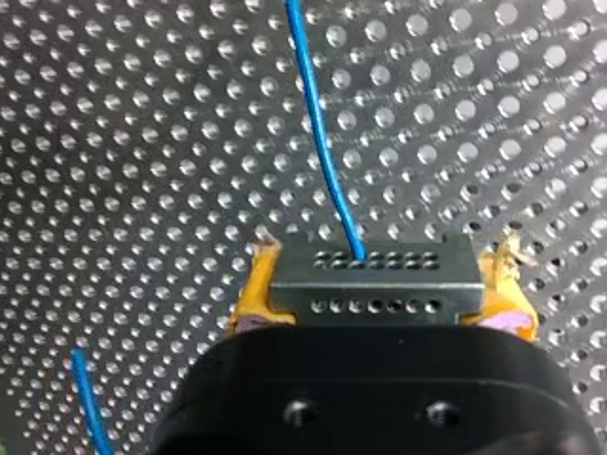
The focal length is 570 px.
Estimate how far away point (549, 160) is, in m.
0.27
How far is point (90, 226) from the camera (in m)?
0.36
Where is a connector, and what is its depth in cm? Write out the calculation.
Pixel: (372, 292)
Opposite edges: (264, 284), (480, 279)
Size in pixels = sqrt((480 - 264)^2 + (284 - 279)^2) = 216 px
Physical size: about 4.5 cm
Depth = focal length * physical size / size in pixels = 570 * 4.5 / 216 = 11.9 cm
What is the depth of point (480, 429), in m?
0.07
